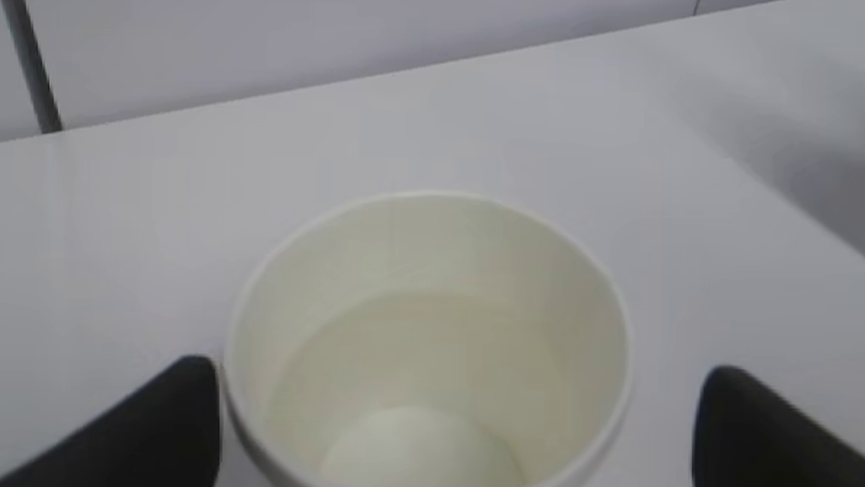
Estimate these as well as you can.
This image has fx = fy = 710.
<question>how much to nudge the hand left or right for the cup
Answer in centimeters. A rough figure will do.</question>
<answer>left 2 centimetres</answer>
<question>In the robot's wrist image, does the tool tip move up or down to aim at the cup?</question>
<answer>down</answer>
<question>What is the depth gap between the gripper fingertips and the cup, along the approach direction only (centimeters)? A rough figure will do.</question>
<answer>approximately 6 centimetres</answer>
